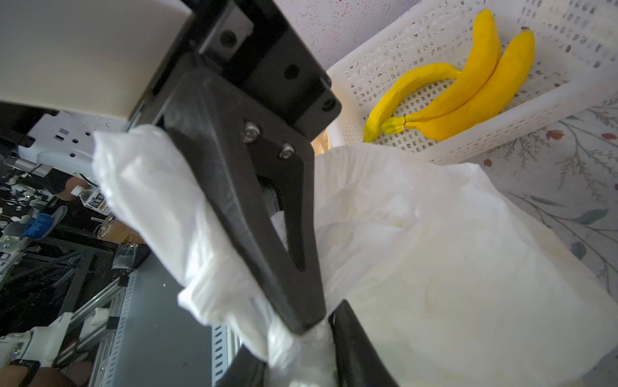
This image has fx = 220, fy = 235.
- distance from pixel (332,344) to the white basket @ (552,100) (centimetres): 29
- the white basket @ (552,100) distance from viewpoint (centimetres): 20
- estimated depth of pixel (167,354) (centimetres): 46
